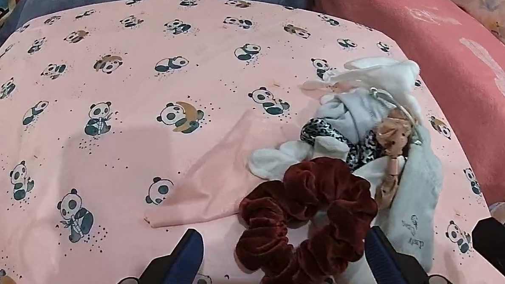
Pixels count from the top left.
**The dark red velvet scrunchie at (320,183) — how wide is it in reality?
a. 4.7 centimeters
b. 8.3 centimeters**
b

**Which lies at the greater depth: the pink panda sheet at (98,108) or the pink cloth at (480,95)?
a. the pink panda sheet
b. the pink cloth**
b

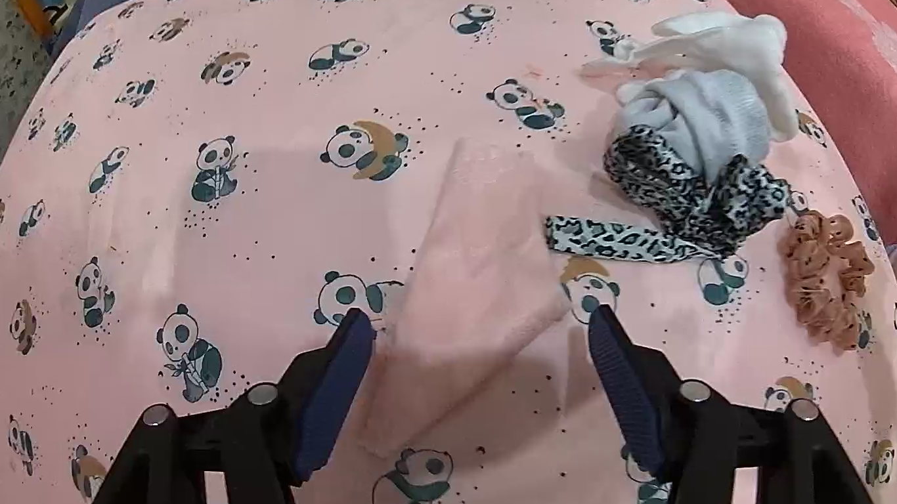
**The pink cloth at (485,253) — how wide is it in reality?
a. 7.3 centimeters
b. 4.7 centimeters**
b

